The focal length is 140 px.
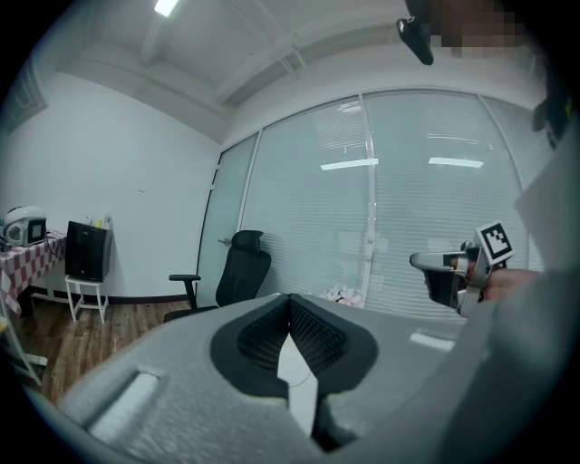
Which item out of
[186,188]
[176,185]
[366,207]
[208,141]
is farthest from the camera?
[208,141]

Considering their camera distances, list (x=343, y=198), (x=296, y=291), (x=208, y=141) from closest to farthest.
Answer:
(x=343, y=198) < (x=296, y=291) < (x=208, y=141)

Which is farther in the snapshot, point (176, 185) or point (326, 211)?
point (176, 185)

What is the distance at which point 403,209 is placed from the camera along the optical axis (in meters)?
0.612

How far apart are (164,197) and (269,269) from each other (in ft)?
5.409

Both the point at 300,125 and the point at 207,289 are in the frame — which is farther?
the point at 207,289

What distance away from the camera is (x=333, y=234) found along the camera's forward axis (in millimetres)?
816

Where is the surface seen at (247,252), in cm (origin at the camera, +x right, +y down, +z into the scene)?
(-31.5, 17.5, 101.0)

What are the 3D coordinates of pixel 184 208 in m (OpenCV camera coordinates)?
(-1.435, -0.283, 1.597)

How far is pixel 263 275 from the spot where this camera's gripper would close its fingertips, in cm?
79.7

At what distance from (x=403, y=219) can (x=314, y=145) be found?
836 mm

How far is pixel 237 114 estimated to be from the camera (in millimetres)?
1915

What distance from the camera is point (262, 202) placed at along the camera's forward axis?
1.184 m

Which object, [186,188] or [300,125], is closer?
[300,125]

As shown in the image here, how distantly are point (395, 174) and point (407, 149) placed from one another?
0.200 m

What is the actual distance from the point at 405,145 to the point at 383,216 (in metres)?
0.497

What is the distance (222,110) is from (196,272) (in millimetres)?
2849

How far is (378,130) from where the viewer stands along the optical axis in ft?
2.360

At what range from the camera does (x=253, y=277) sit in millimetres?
881

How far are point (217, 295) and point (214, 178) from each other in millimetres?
1701

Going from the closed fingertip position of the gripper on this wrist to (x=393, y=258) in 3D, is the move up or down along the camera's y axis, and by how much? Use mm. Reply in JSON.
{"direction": "down", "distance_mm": 101}

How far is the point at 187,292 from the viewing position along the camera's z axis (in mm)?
874

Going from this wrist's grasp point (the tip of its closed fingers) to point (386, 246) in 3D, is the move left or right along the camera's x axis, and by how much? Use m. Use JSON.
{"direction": "right", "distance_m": 0.511}

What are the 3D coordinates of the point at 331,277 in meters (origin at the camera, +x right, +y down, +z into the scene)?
(0.252, 0.291, 0.779)

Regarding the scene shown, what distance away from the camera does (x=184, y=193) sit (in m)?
1.575

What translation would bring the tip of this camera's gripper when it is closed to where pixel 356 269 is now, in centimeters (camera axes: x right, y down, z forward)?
(37.2, 17.3, 60.0)

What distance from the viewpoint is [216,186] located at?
1.792m
